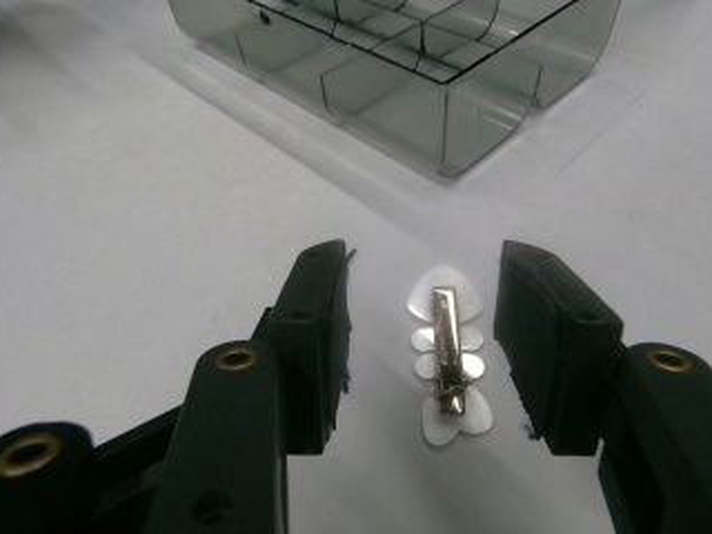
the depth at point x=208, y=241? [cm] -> Point x=208, y=241 appears at a camera distance of 17.3 cm.
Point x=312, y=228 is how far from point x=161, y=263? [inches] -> The actual distance between point x=161, y=263 and point x=312, y=228 is close to 2.1 in.
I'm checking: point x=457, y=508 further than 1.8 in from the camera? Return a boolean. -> True
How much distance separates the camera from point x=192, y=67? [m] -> Point x=192, y=67 appears at a camera distance of 0.253 m.
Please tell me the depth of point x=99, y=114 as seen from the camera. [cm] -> The depth of point x=99, y=114 is 23.4 cm.
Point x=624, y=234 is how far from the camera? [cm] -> Point x=624, y=234 sits 15.7 cm from the camera.
